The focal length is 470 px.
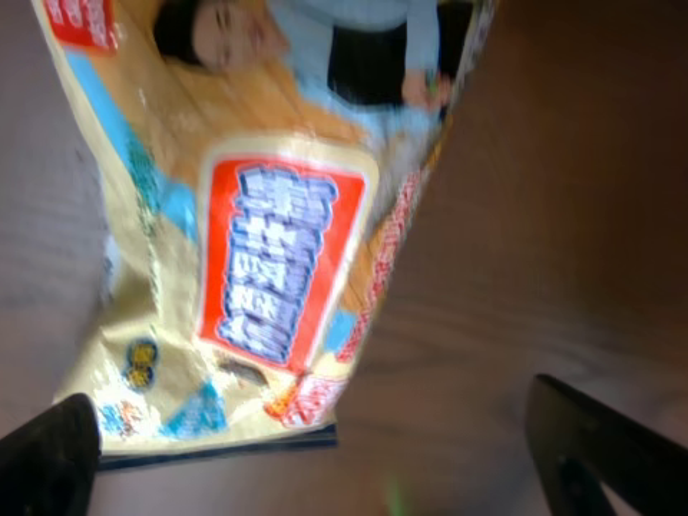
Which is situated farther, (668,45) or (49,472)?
(668,45)

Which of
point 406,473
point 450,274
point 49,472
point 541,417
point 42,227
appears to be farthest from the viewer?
point 406,473

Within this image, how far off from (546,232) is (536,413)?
133mm

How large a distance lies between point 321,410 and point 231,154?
0.411ft

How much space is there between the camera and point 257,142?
0.394ft

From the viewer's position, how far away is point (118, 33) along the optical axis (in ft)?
0.314

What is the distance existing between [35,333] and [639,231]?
10.73 inches

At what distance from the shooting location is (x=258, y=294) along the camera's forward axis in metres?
0.154

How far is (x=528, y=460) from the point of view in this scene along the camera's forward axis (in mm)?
310

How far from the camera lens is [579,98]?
179mm

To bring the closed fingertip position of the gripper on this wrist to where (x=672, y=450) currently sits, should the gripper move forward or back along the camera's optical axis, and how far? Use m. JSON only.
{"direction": "back", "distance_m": 0.027}

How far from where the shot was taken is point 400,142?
0.132 metres

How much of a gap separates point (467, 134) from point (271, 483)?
228 millimetres

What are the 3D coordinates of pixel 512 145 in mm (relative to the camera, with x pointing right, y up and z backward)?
(64, 43, -185)

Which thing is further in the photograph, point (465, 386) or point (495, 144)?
point (465, 386)

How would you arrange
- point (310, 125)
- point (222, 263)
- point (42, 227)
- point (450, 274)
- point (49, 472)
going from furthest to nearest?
point (450, 274)
point (42, 227)
point (222, 263)
point (310, 125)
point (49, 472)

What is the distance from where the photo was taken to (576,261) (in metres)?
0.224

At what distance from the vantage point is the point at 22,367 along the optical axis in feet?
0.654

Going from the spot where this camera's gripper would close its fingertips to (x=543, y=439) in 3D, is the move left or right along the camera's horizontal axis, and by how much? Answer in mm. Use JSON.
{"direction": "right", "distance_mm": 48}

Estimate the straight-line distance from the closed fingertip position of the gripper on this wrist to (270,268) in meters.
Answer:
0.063

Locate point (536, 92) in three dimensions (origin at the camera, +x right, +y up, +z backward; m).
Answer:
(0.069, 0.060, -0.175)

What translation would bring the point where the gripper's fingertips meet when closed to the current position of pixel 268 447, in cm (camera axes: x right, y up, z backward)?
(-2.6, -5.5, -12.1)

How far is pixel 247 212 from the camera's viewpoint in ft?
0.443

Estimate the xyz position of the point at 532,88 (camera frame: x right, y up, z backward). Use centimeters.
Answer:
(6.7, 6.1, -17.4)

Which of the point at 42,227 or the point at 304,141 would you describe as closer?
the point at 304,141

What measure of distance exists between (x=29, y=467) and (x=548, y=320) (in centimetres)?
22.9

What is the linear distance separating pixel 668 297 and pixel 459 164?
5.72 inches
